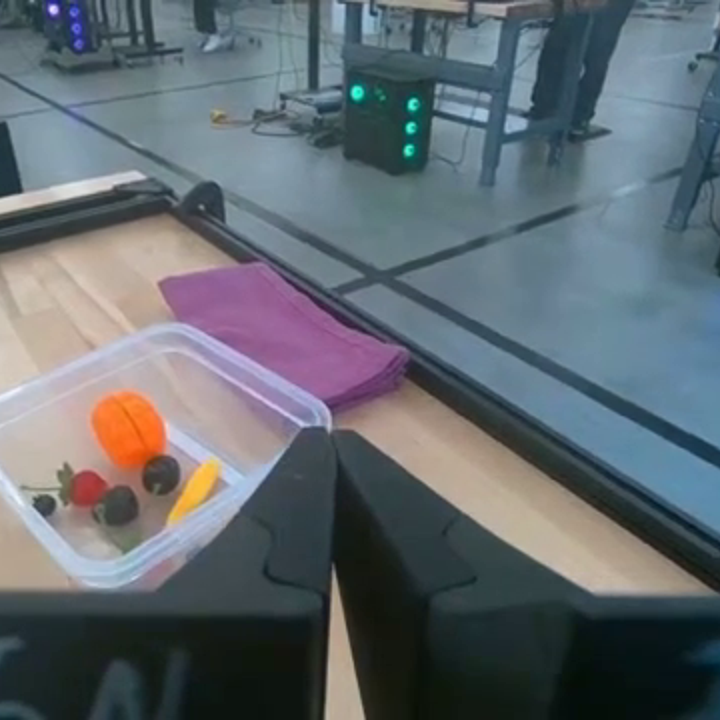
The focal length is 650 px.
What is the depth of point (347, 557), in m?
0.088
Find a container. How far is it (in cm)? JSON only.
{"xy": [237, 413], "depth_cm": 46.1}
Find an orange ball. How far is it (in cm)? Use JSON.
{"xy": [129, 429], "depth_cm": 41.1}
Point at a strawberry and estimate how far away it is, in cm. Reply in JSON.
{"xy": [85, 487], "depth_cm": 39.7}
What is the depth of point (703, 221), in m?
2.923
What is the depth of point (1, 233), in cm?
74.9
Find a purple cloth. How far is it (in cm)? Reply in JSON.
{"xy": [241, 303], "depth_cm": 59.9}
